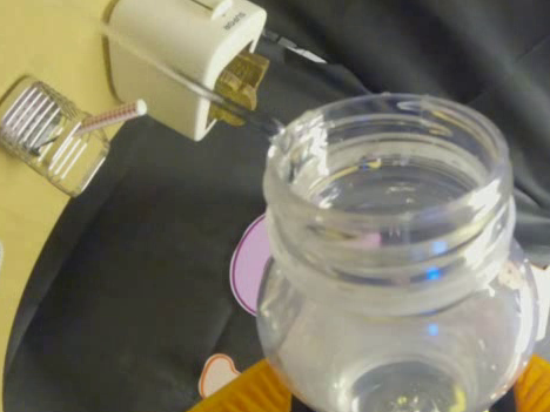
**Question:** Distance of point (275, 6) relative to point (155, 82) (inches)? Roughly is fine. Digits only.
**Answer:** 20

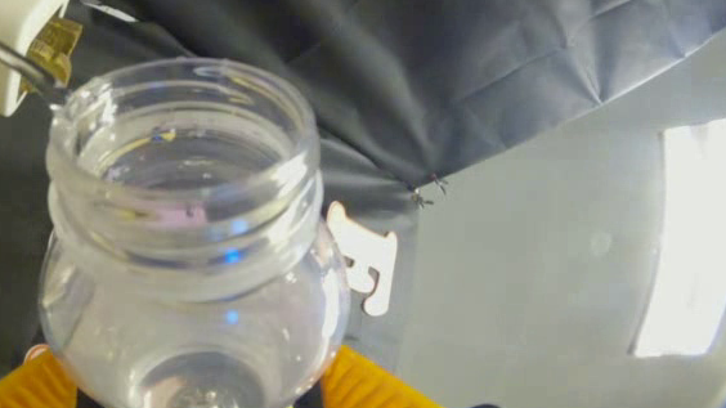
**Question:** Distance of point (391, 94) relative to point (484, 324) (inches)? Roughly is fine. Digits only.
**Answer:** 36

